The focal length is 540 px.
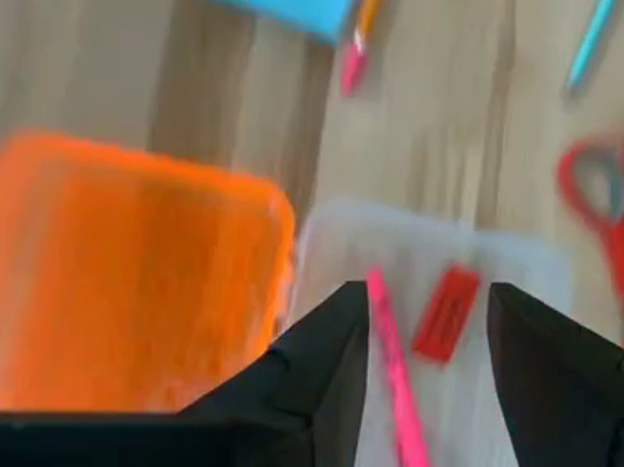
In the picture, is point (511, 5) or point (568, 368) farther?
point (511, 5)

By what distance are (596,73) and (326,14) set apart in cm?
16.0

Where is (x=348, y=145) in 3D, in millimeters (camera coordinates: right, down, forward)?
(21, -48, 291)

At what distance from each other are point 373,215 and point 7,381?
0.195m

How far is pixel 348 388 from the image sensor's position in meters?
0.078

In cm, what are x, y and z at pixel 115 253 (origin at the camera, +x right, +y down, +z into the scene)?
(-9.6, 1.0, 28.5)

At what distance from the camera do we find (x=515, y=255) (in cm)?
28.2

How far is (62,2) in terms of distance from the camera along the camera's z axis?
11.65 inches

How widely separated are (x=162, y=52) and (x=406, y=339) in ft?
0.653

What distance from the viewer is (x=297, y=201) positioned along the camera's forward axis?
11.41 inches

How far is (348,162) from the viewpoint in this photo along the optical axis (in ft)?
0.954

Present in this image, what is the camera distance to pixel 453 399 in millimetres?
283

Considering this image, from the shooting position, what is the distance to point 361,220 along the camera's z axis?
0.936 feet

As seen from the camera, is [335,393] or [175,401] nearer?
[335,393]

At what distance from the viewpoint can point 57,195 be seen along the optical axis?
0.932 ft

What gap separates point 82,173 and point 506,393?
0.815 feet
